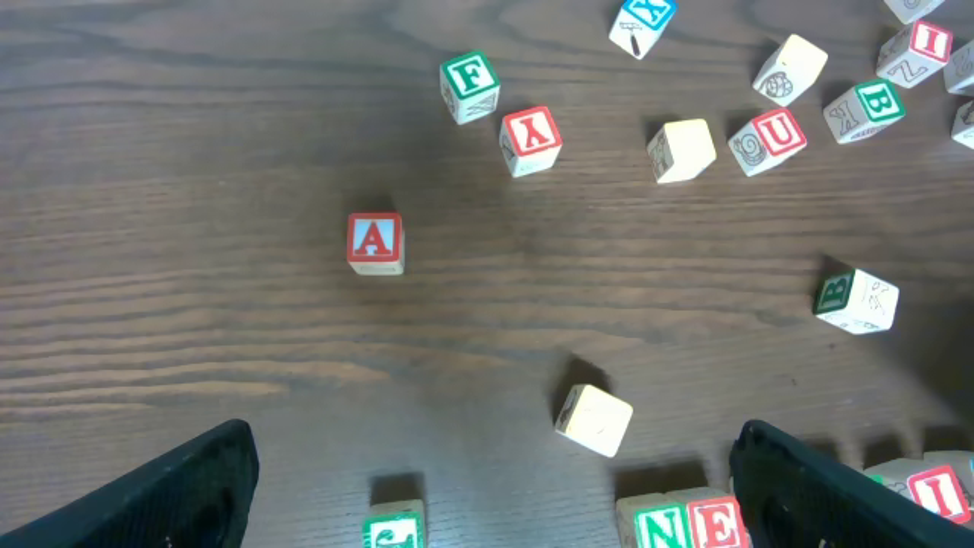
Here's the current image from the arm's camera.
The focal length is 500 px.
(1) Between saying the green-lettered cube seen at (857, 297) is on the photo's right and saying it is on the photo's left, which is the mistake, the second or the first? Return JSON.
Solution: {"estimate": "the second"}
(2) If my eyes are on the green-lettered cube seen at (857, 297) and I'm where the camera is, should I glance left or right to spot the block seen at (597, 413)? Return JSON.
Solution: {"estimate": "left"}
